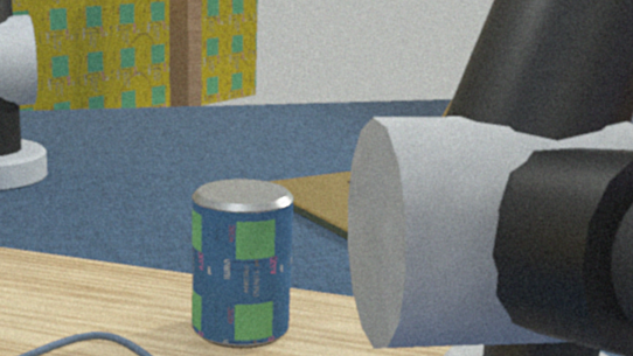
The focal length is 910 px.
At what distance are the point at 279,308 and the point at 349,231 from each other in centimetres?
28.2

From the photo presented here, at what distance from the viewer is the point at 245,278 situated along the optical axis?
64.1cm

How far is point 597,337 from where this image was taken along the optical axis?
0.297 metres

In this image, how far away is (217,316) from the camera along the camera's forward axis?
651 mm

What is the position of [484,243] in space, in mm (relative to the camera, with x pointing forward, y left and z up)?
(316, -57, -22)

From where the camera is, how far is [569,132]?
341 mm

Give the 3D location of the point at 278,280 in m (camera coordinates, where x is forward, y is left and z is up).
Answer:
(0.655, 0.027, -0.074)

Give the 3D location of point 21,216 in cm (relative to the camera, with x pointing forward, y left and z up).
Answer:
(93.5, 30.8, -4.0)

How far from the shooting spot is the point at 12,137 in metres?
1.044

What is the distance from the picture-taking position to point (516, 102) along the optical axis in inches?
13.61

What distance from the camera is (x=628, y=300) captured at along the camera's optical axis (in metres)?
0.289

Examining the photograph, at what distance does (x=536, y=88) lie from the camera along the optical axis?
1.134 feet

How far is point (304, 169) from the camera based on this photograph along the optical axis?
1.167 metres
